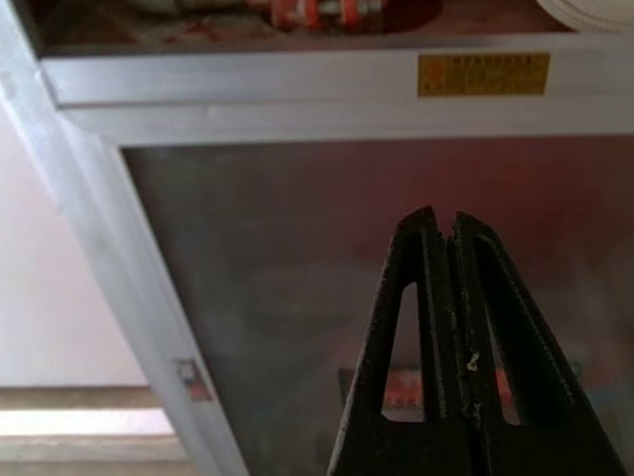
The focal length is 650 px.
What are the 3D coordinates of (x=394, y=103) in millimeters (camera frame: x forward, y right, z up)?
(484, 60, 101)

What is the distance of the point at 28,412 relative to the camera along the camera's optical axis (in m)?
1.234

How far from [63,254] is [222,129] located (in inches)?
21.61

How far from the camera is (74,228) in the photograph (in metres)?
0.609

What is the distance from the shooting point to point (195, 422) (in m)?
0.844

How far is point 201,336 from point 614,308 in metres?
0.438

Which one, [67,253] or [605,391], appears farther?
[67,253]

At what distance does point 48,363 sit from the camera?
46.26 inches

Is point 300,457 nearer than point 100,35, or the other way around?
point 100,35

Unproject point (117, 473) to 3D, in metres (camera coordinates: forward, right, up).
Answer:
(1.321, -0.388, -0.463)

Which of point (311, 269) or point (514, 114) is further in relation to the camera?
point (311, 269)

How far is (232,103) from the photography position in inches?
19.68

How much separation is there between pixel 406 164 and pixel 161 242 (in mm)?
241

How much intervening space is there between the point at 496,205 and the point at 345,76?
0.589 feet

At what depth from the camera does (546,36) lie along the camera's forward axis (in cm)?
44.6

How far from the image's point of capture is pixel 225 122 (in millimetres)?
512

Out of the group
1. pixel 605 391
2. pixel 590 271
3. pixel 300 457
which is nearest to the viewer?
pixel 590 271

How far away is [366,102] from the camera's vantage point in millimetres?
486

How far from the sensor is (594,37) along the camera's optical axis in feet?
1.449

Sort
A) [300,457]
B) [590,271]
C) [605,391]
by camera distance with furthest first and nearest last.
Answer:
[300,457], [605,391], [590,271]

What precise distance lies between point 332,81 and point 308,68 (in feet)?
0.066

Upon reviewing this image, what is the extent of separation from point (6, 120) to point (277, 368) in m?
0.433

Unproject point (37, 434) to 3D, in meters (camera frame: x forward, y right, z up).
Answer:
(1.299, -0.529, -0.376)
